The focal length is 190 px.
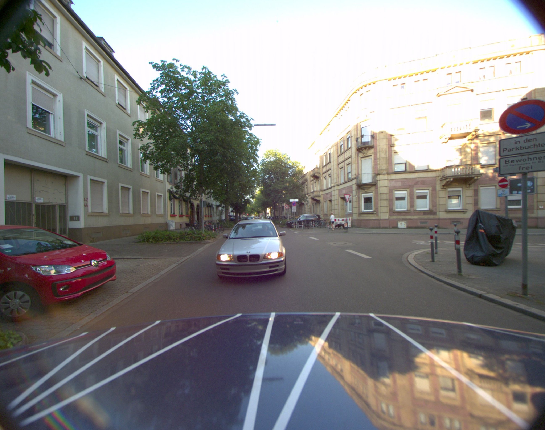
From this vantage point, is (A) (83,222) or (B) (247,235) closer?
(B) (247,235)

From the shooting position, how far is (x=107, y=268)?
4.23 metres

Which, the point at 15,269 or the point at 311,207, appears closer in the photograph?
the point at 15,269

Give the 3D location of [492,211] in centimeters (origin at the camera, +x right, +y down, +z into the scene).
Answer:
(1790, -44, 1564)

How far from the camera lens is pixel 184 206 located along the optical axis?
25722 mm

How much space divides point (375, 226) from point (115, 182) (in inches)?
831

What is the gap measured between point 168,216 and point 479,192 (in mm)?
28975

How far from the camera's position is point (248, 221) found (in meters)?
26.4

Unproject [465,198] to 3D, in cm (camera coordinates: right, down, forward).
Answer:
(1601, -154, 1600)

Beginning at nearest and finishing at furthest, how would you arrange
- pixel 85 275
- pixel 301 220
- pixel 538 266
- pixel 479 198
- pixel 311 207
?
1. pixel 85 275
2. pixel 538 266
3. pixel 479 198
4. pixel 301 220
5. pixel 311 207

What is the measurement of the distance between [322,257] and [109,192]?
45.1ft

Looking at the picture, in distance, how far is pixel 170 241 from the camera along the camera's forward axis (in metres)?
11.5

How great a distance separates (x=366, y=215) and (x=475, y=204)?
8.28 metres

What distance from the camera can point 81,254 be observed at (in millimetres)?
4127

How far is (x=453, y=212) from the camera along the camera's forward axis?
53.1 ft

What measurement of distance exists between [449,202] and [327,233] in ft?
35.4

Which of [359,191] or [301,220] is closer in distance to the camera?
[359,191]

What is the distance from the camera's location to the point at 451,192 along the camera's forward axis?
16321 millimetres

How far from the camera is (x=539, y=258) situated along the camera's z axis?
6.45 metres

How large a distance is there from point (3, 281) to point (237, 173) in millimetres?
11264

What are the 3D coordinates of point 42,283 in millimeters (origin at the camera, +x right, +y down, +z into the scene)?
(-3819, 1099, 3161)

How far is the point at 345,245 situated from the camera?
10.1 m

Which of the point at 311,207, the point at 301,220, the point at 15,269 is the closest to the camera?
the point at 15,269
